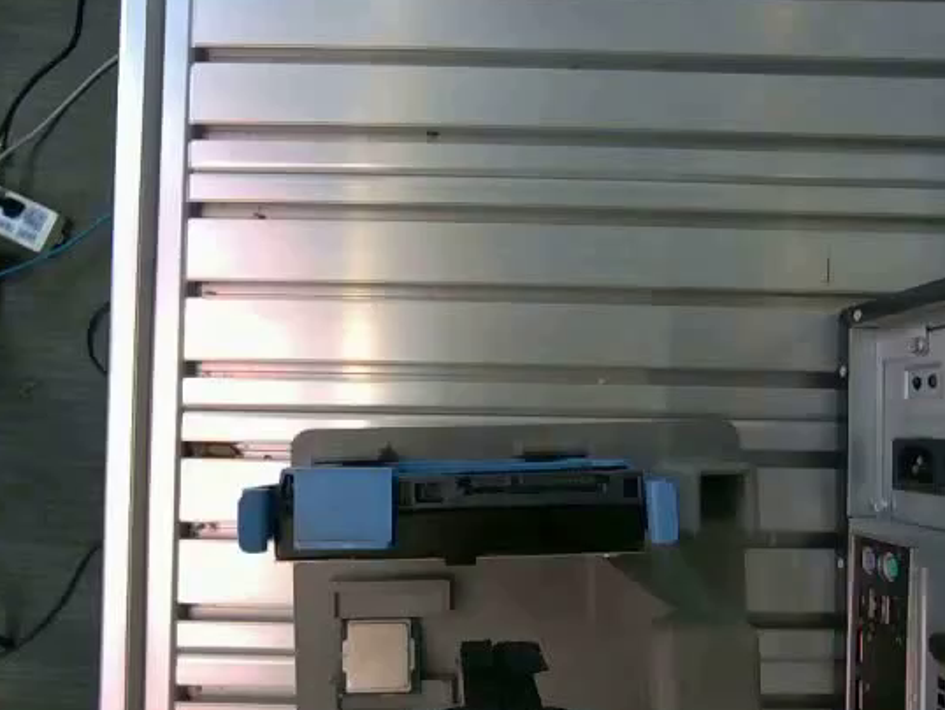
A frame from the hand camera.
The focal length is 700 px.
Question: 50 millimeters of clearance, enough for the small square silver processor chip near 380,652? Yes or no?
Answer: Yes.

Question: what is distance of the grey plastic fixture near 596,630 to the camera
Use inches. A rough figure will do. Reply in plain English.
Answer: From where the picture was taken, the grey plastic fixture near 596,630 is about 13 inches away.

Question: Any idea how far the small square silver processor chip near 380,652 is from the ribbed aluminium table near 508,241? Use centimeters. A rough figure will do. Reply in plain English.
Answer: A straight line from the small square silver processor chip near 380,652 to the ribbed aluminium table near 508,241 would be 21 centimeters long.

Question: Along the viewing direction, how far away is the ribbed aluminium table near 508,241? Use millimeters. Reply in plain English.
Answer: The ribbed aluminium table near 508,241 sits 348 millimeters from the camera.

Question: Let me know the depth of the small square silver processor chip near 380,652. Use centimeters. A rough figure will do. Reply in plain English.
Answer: Looking through the camera, the small square silver processor chip near 380,652 is about 32 centimeters away.

